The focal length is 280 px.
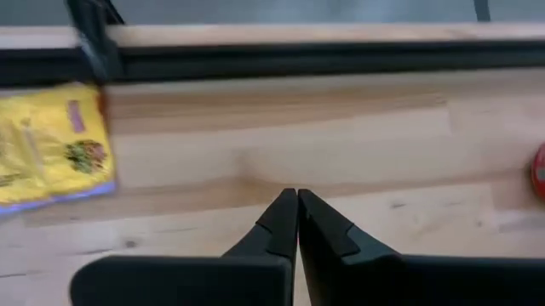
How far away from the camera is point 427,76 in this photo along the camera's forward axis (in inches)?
9.03

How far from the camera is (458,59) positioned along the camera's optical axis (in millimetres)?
222

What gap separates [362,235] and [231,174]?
141 mm

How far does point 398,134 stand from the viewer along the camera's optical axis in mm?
220

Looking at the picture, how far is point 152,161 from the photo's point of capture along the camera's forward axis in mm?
193

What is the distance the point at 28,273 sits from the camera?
17.5 cm

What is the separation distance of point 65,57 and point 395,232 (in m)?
0.261

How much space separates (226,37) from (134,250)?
16.2cm

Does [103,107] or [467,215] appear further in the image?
[467,215]

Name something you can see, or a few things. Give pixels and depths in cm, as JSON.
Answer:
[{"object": "yellow packet", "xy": [51, 142], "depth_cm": 18.0}]

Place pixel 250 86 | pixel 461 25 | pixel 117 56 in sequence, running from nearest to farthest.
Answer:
1. pixel 117 56
2. pixel 250 86
3. pixel 461 25

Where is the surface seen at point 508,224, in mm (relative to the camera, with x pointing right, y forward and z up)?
(193, 225, -57)

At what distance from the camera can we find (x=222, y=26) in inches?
8.03

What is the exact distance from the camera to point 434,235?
21.5 centimetres

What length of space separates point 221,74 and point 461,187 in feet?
0.688

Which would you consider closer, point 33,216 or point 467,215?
point 33,216

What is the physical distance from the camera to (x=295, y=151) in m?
0.208

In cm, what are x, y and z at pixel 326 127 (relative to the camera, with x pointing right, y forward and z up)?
(4.0, 21.3, 2.1)
